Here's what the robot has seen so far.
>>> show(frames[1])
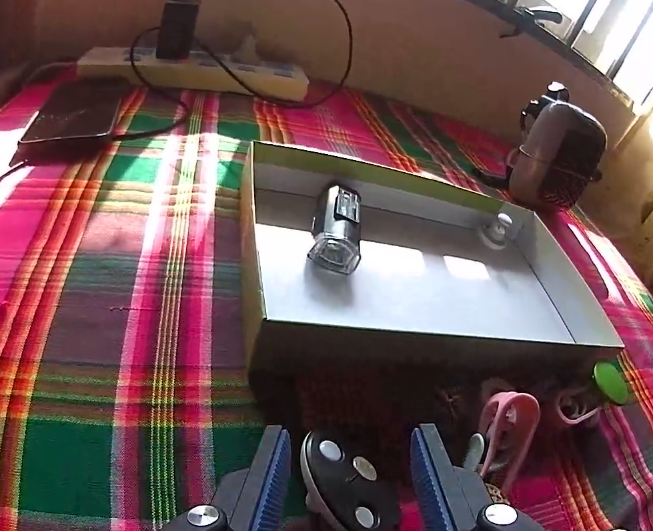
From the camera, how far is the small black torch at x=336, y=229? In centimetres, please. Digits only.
22.6
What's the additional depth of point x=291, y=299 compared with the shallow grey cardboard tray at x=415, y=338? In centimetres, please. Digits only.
3.9
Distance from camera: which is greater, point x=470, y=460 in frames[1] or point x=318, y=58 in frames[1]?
point x=318, y=58 in frames[1]
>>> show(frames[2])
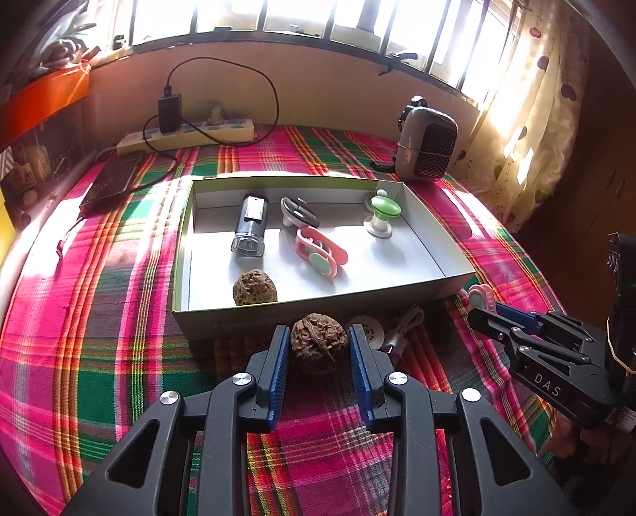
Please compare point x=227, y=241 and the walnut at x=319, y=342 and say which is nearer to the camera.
walnut at x=319, y=342
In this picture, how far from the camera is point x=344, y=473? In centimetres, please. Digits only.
10.5
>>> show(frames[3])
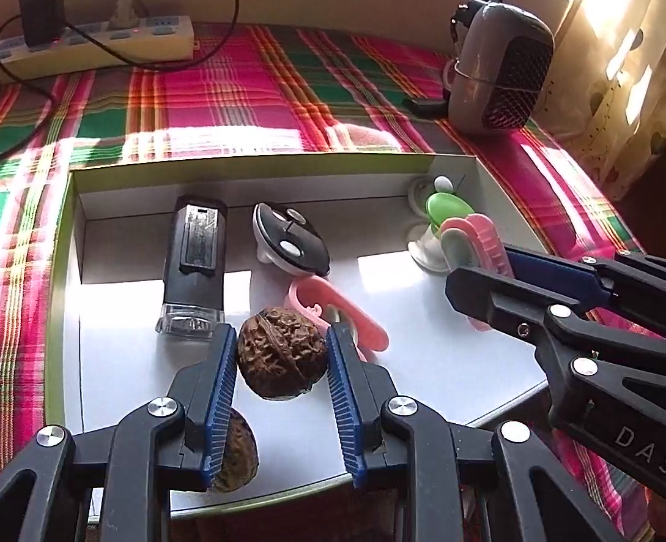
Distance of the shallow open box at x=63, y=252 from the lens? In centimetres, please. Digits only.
12.2
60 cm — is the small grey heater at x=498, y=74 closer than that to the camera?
yes
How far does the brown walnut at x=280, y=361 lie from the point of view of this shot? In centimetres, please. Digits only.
10.8
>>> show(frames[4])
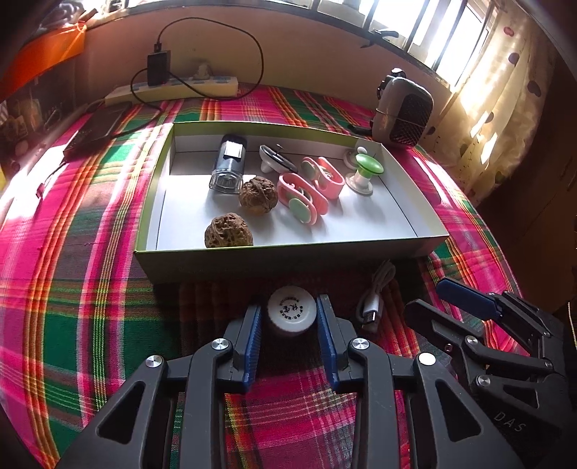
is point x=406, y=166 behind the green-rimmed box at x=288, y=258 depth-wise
yes
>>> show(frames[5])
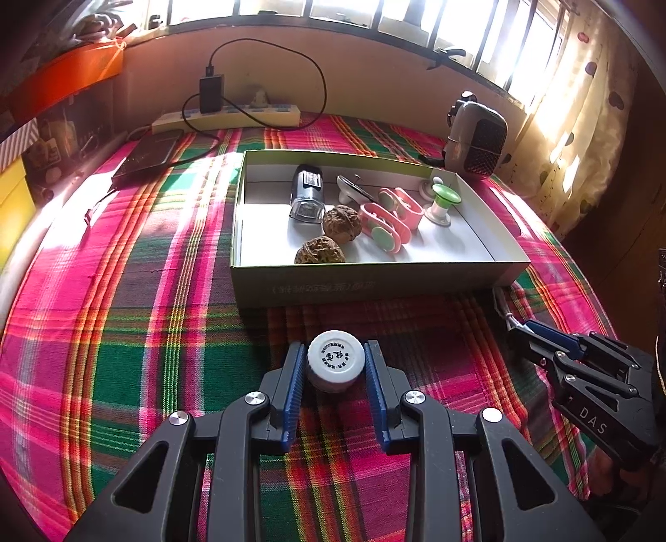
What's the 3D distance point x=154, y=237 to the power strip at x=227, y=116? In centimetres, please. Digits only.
27.7
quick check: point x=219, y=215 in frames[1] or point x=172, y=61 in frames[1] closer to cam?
point x=219, y=215 in frames[1]
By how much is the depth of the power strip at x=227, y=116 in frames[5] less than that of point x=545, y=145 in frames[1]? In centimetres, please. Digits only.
6.3
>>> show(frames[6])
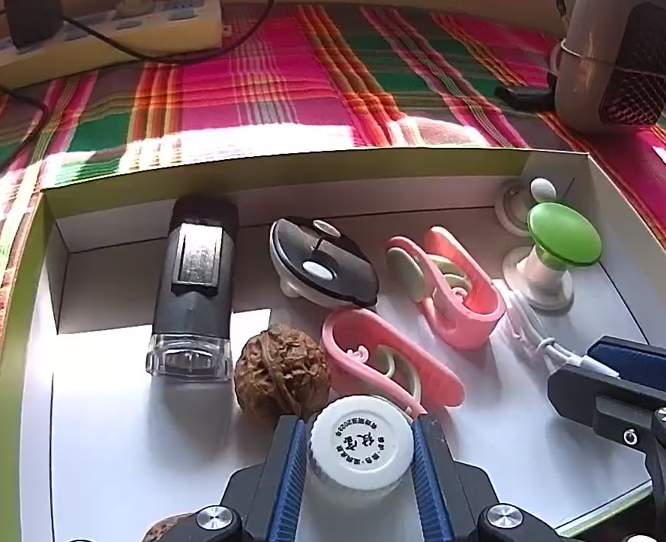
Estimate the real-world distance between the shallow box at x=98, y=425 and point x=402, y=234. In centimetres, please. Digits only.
13.9
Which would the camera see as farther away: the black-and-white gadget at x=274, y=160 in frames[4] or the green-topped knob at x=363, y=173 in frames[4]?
green-topped knob
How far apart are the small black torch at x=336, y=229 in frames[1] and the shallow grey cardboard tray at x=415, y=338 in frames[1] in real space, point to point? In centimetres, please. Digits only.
8.4
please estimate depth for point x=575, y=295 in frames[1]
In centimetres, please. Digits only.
27.2
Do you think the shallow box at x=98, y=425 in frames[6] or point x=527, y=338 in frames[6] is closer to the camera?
shallow box at x=98, y=425 in frames[6]
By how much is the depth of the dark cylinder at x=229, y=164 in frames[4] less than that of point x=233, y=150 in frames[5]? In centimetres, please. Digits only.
11.3
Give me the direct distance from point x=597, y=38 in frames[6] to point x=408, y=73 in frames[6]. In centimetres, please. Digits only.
13.7
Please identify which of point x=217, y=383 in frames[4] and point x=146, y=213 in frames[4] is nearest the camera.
point x=217, y=383 in frames[4]
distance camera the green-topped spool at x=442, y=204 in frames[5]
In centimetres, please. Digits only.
23.3
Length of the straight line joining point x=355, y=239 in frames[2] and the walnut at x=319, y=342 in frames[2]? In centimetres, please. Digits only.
15.1
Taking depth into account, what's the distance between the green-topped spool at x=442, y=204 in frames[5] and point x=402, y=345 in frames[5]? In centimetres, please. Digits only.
15.7
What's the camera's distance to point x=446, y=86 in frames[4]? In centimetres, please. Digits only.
44.9
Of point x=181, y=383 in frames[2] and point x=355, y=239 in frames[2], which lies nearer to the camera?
point x=181, y=383 in frames[2]
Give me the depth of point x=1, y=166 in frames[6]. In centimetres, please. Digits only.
21.1
